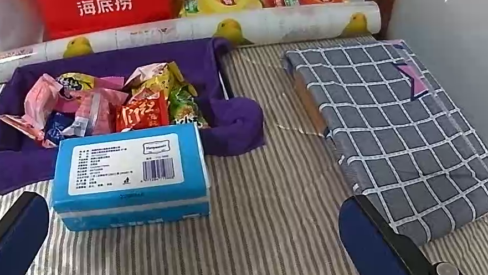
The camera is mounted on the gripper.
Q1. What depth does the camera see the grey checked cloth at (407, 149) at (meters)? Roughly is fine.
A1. It's about 0.36 m away.

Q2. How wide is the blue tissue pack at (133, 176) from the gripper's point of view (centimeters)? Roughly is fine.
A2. Something like 10 cm.

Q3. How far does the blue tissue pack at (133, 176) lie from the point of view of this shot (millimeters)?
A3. Close to 318 mm.

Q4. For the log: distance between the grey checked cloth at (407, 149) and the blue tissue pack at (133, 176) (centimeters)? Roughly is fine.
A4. They're about 32 cm apart.

